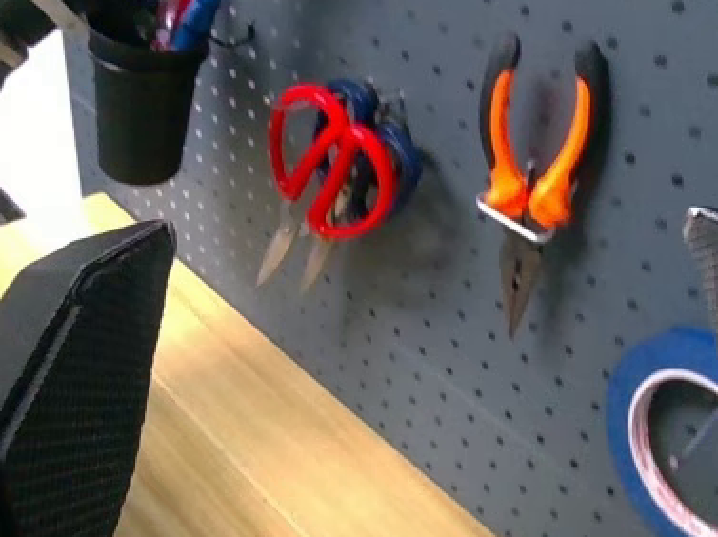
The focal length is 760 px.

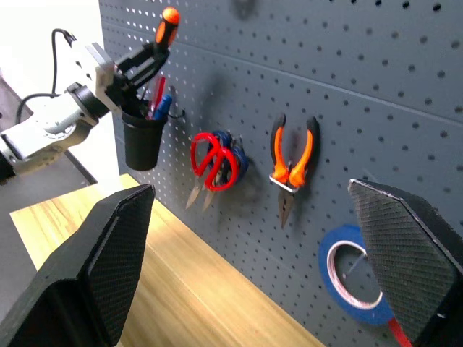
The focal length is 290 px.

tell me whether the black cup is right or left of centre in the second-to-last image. left
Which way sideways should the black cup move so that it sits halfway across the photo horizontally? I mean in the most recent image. right
